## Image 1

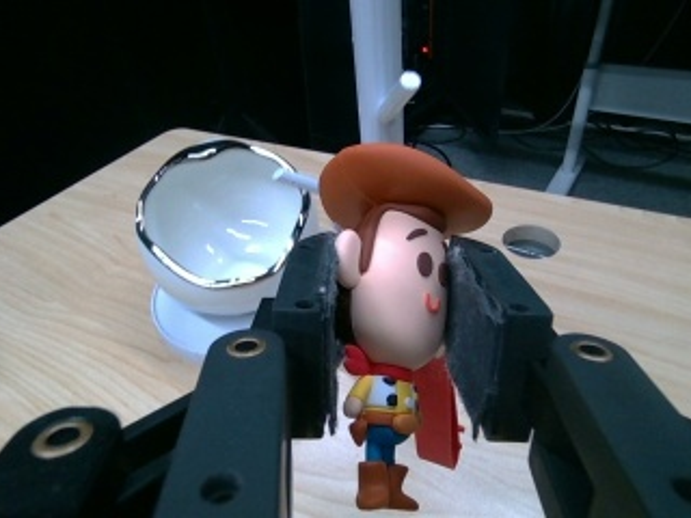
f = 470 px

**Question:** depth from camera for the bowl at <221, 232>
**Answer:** 399 mm

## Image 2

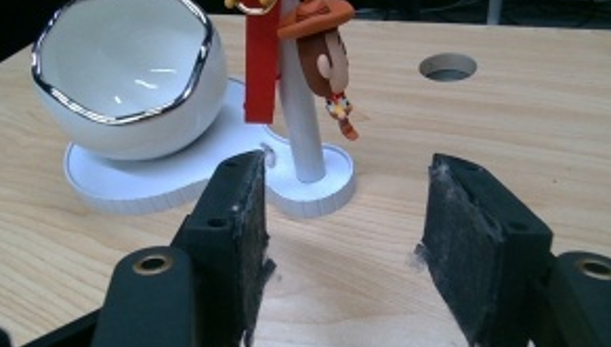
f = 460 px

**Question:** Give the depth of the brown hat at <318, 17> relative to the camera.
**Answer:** 198 mm

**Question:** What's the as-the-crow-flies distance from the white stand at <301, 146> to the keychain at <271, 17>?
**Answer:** 92 mm

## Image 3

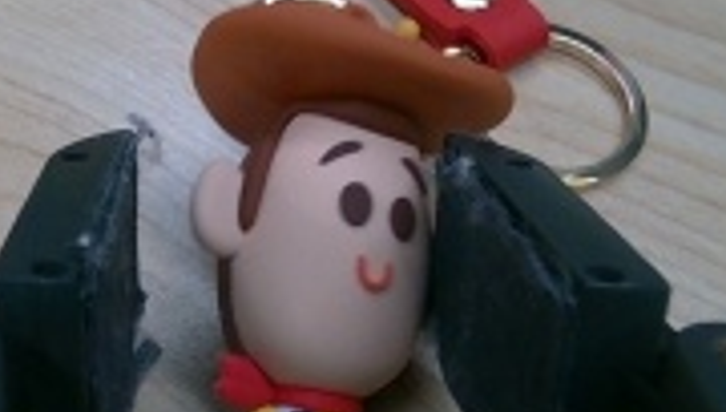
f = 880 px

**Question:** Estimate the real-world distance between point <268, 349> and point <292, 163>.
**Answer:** 19 mm

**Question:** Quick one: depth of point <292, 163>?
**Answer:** 93 mm

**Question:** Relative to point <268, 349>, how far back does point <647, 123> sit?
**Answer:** 51 mm

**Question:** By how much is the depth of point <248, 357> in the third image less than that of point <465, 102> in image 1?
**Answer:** 1659 mm

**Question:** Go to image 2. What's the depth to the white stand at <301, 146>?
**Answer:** 283 mm

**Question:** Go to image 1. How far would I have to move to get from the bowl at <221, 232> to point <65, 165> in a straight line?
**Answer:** 1007 mm

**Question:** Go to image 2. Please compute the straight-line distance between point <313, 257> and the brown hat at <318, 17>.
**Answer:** 139 mm

